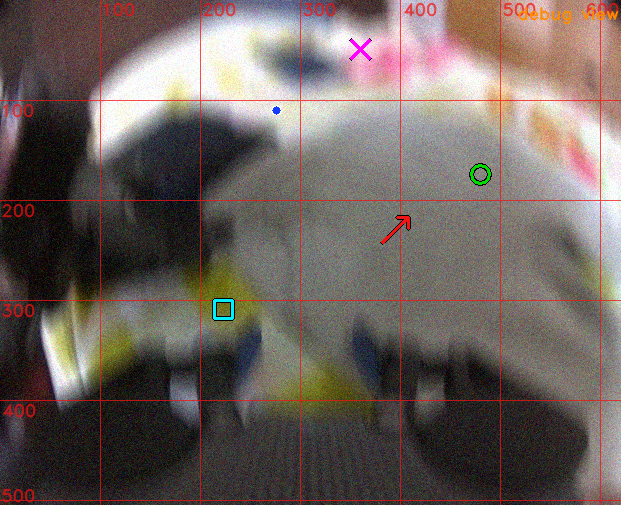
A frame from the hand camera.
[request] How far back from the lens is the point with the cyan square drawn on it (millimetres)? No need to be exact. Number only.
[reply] 188
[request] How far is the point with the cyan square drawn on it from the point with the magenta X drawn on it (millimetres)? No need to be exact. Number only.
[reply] 838
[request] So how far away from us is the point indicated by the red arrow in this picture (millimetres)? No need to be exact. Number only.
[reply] 233
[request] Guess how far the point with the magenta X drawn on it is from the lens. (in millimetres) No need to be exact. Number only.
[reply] 674
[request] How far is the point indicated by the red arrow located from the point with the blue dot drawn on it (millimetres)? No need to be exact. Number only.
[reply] 295
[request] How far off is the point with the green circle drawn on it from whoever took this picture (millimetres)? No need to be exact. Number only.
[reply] 269
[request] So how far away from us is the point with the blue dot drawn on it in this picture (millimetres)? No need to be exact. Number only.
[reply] 408
